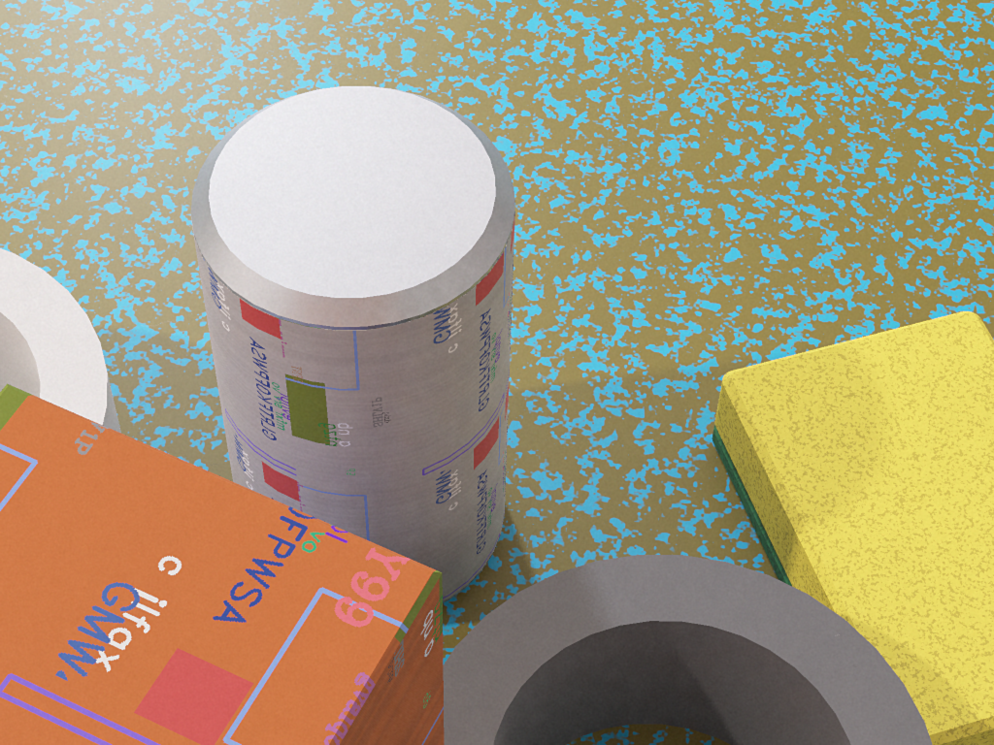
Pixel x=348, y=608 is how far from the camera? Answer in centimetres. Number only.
22.4
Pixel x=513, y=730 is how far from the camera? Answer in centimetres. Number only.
42.8
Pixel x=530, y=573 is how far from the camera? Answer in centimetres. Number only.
48.9
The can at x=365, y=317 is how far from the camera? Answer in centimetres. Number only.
38.4
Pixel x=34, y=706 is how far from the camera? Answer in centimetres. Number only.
21.5
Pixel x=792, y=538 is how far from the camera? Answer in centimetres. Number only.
47.0
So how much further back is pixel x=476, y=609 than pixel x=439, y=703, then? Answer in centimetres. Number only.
23.2
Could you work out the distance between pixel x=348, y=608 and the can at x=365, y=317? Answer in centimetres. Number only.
16.5
